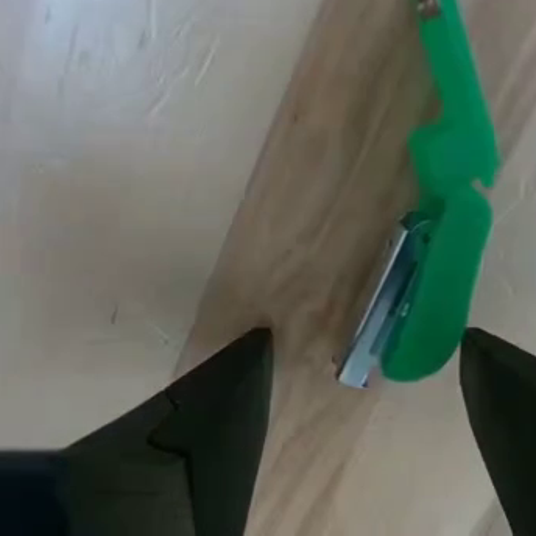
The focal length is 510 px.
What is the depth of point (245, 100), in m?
0.09
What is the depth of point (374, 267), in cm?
10.3
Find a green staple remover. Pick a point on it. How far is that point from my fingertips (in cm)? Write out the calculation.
Where the fingertips would meet: at (369, 349), depth ≈ 11.0 cm
Green staple remover: at (407, 338), depth ≈ 10.0 cm
Ahead = object depth − fingertip depth = 10.0 − 11.0 = -1.0 cm
Right of the fingertips ≈ 0.7 cm
Down from the fingertips ≈ -0.4 cm
Distance = √(ahead² + right² + down²) = √((-1.0)² + 0.7² + (-0.4)²) = 1.3 cm
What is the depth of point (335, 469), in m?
0.12
